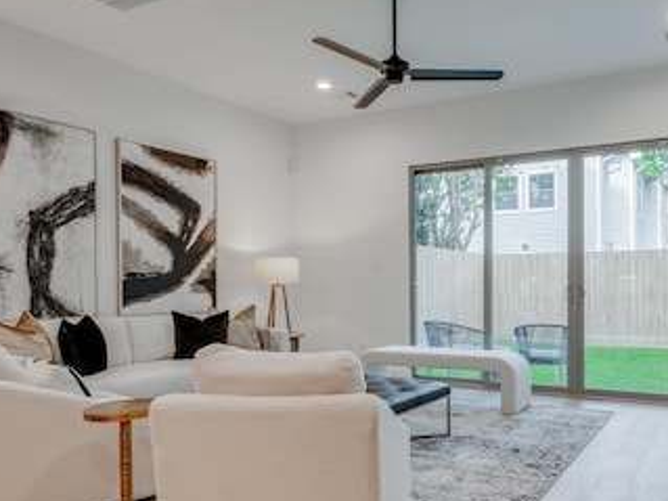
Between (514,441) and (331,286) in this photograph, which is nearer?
(514,441)

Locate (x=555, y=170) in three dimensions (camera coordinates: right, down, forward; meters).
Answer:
(2.18, -0.77, 5.45)

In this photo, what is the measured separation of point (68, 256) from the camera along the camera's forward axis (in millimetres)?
5116

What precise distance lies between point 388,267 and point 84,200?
2.93m

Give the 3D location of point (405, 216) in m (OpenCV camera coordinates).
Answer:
(0.81, -0.35, 6.35)

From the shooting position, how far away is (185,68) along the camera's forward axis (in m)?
5.64

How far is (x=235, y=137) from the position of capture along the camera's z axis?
6626mm

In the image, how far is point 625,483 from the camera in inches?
114

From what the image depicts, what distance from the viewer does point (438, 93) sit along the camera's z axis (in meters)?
5.87

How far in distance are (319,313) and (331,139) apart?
204cm

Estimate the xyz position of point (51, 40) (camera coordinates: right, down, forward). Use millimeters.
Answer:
(-2133, -1608, 5131)

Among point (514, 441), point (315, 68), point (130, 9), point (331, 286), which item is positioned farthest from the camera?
point (331, 286)

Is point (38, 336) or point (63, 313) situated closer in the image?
point (38, 336)

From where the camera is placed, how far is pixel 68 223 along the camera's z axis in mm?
5134

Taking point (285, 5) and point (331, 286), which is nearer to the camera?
point (285, 5)

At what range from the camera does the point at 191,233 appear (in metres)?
6.05

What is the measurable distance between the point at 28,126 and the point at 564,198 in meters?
4.51

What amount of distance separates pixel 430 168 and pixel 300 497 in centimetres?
482

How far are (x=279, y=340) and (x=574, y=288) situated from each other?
2.83 m

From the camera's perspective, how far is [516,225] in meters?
5.65

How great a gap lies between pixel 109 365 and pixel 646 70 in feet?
16.8

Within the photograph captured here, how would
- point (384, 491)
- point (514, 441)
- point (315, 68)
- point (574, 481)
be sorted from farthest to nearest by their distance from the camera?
point (315, 68), point (514, 441), point (574, 481), point (384, 491)

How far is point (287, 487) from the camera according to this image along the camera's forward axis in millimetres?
1906
